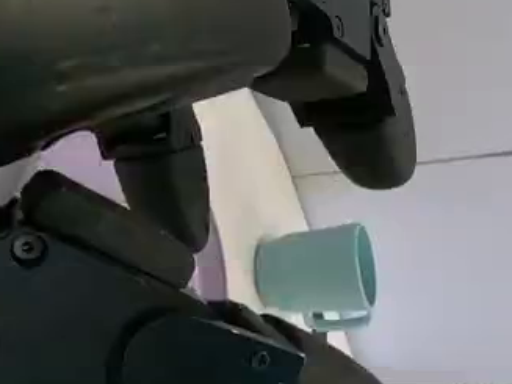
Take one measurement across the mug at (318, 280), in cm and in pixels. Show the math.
Physical size ≈ 11.7 cm
Endpoints: (258, 288), (374, 273)
Size in the image = √((374 − 258)² + (288 − 273)²) = 117 px
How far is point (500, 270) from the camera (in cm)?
72.1
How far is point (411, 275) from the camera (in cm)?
76.2
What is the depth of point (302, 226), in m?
0.729
